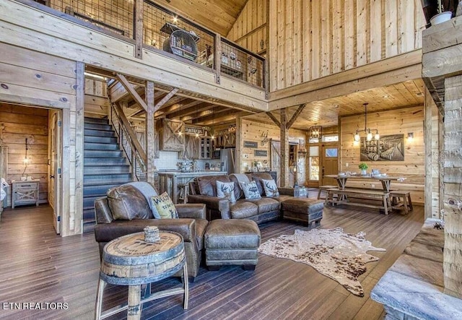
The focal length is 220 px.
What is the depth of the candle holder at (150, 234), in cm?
176.8
